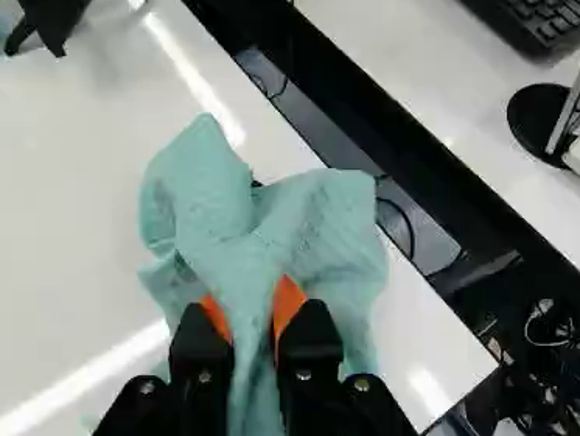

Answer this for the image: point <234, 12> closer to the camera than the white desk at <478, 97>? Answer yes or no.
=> no
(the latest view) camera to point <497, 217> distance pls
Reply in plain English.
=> The depth of point <497, 217> is 0.32m.
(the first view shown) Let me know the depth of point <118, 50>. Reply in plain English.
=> From where the picture was taken, point <118, 50> is about 0.34m away.
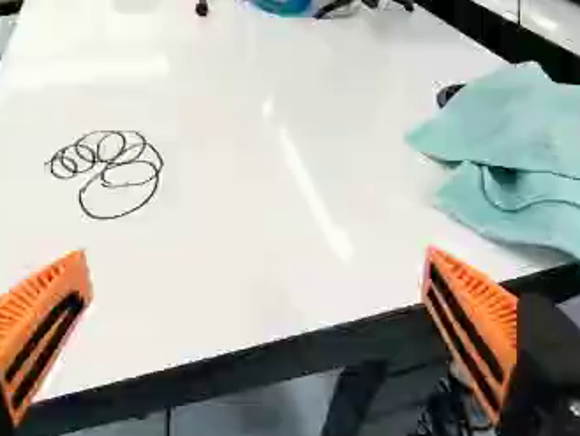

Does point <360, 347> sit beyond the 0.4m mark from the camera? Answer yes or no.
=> no
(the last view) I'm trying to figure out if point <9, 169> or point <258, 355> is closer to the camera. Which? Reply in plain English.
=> Checking point <9, 169> against point <258, 355>, the one with less depth is point <258, 355>.
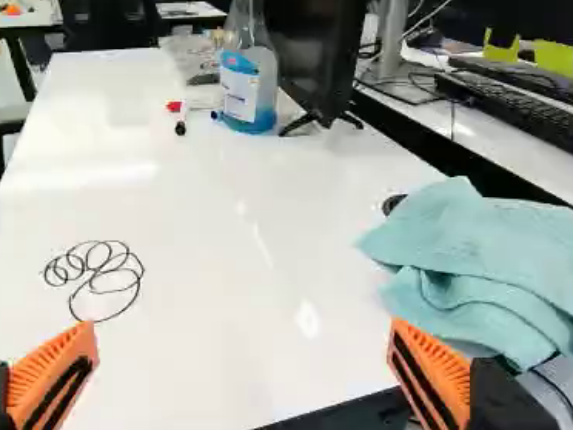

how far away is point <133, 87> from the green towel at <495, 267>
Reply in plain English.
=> Measured point to point, the green towel at <495, 267> and point <133, 87> are 0.78m apart.
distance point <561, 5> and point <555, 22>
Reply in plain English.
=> Going straight from point <561, 5> to point <555, 22> covers 0.02m.
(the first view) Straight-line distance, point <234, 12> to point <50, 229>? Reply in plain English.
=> The direct distance between point <234, 12> and point <50, 229> works out to 0.32m.
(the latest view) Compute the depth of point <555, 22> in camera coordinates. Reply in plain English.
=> Seen from the camera, point <555, 22> lies at a depth of 0.65m.
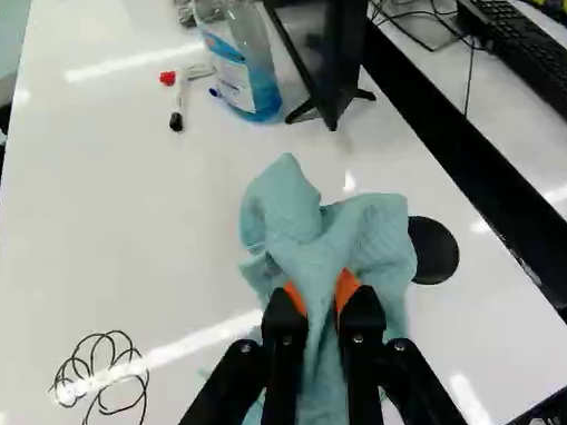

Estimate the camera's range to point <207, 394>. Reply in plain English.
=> In camera coordinates, point <207, 394> has a depth of 0.10m.
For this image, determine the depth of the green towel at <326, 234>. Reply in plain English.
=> The photo places the green towel at <326, 234> at a depth of 0.17m.
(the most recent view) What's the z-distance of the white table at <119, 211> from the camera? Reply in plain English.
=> The photo places the white table at <119, 211> at a depth of 0.38m.
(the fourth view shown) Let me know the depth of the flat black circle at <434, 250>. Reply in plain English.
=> The depth of the flat black circle at <434, 250> is 0.30m.
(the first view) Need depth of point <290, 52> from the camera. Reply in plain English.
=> Point <290, 52> lies at roughly 0.40m from the camera.
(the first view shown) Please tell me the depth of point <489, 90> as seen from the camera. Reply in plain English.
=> The estimated depth of point <489, 90> from the camera is 0.35m.
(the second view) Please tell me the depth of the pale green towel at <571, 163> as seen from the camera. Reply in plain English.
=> In camera coordinates, the pale green towel at <571, 163> has a depth of 0.31m.
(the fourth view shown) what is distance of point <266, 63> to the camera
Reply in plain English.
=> Along the camera's viewing axis, point <266, 63> is 0.38m out.
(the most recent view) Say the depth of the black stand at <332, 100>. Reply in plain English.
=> The distance between the lens and the black stand at <332, 100> is 0.33m.
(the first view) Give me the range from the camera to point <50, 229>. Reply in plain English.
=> The camera is separated from point <50, 229> by 0.27m.
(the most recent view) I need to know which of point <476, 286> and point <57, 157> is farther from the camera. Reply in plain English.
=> Seen from the camera, of point <476, 286> and point <57, 157> the further one is point <57, 157>.
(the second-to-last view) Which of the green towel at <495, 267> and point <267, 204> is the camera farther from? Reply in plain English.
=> In terms of distance to the camera, between the green towel at <495, 267> and point <267, 204> the larger belongs to point <267, 204>.
